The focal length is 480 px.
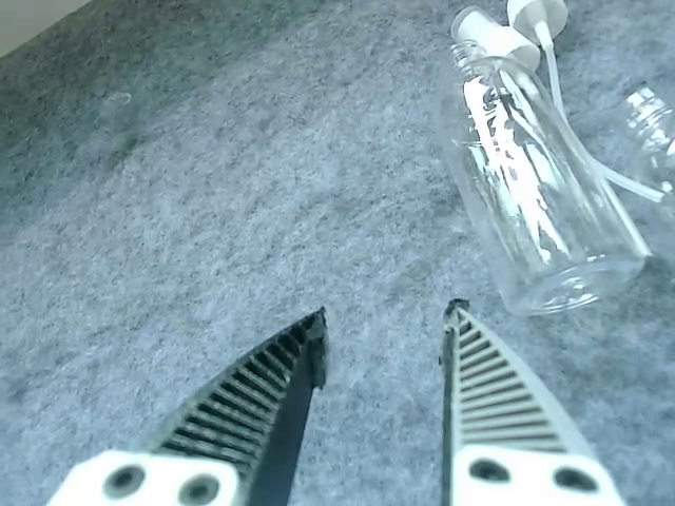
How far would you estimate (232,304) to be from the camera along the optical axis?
0.674 feet

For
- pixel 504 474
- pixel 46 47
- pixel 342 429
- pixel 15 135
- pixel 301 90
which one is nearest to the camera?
pixel 504 474

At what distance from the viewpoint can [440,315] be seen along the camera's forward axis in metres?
0.18

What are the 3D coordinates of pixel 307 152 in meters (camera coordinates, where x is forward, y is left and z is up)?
(0.230, 0.015, 0.048)

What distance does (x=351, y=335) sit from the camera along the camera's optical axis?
18.3 cm

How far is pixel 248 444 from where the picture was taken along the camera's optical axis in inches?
3.35

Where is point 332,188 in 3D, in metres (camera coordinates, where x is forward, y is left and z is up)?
(0.216, 0.003, 0.029)

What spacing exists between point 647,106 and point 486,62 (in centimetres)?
6.5

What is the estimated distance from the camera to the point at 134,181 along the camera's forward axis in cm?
26.0

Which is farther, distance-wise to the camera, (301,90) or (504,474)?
(301,90)

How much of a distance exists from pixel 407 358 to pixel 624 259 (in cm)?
7.7

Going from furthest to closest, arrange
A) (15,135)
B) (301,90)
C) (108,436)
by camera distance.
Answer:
(15,135)
(301,90)
(108,436)

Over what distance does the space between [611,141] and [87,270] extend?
0.24 meters

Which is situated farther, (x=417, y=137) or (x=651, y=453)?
(x=417, y=137)

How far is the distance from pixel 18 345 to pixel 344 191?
177mm

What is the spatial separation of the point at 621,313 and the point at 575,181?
1.83 inches

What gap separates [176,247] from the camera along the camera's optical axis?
22.9 cm

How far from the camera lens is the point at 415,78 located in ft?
0.75

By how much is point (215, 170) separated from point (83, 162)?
96 mm

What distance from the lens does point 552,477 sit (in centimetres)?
7.1

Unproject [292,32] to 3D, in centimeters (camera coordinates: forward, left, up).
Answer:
(27.3, 2.7, 12.6)

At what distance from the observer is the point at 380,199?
0.21 meters

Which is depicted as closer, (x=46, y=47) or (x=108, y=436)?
(x=108, y=436)
